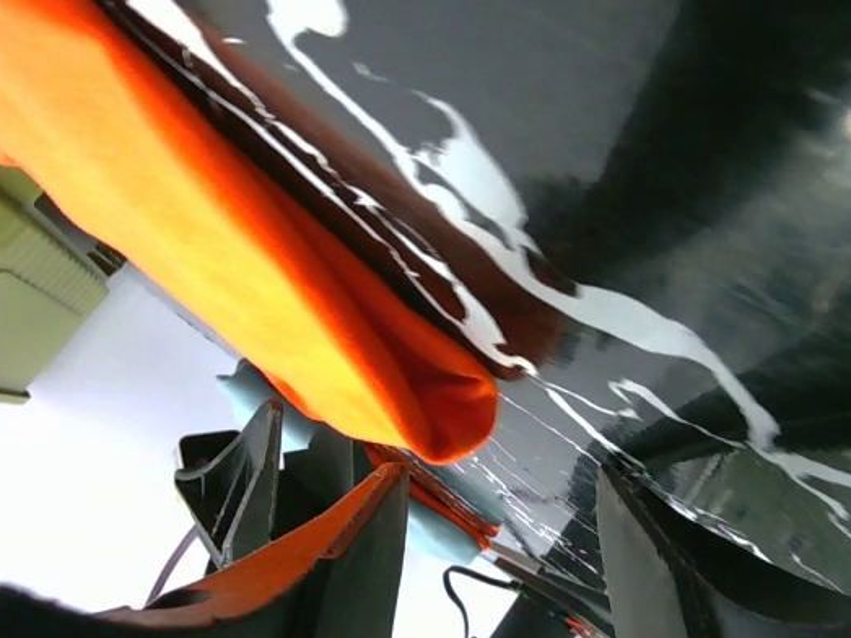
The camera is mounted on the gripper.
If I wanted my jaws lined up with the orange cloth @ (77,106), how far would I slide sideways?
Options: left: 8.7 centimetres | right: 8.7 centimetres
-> left: 8.7 centimetres
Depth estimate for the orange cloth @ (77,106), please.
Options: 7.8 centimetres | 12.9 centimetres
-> 12.9 centimetres
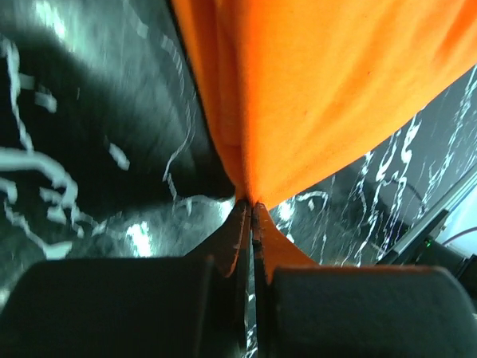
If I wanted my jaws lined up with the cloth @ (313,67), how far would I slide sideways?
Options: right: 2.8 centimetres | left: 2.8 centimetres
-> right: 2.8 centimetres
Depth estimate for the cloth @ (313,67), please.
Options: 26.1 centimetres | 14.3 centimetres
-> 14.3 centimetres
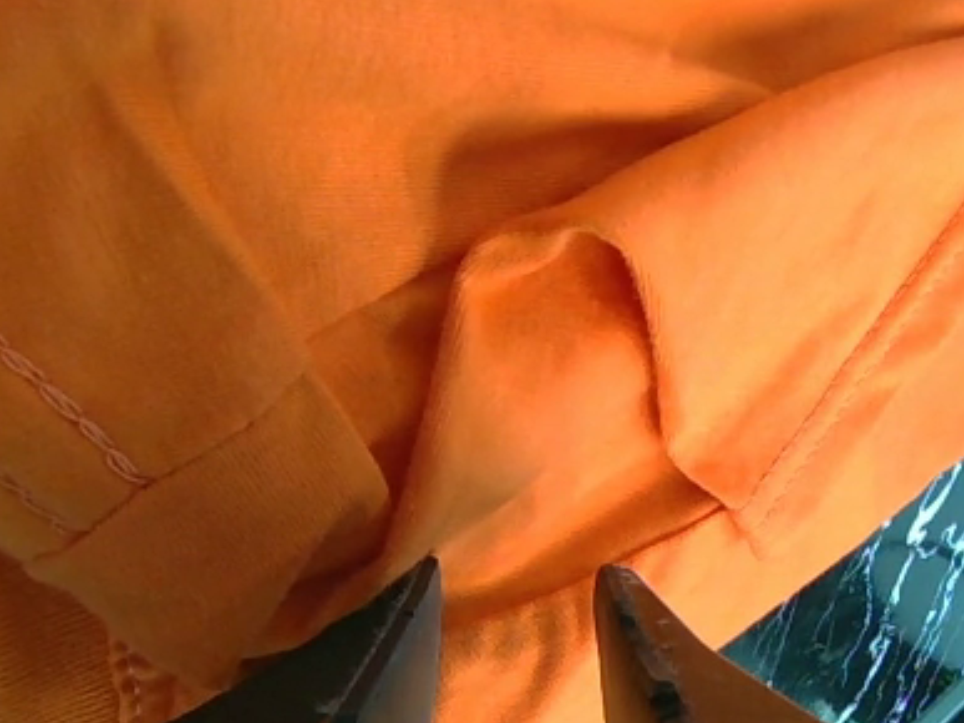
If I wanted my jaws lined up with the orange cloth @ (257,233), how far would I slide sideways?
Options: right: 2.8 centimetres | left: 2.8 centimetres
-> left: 2.8 centimetres
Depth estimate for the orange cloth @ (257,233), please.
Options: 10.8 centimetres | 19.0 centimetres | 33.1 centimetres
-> 10.8 centimetres
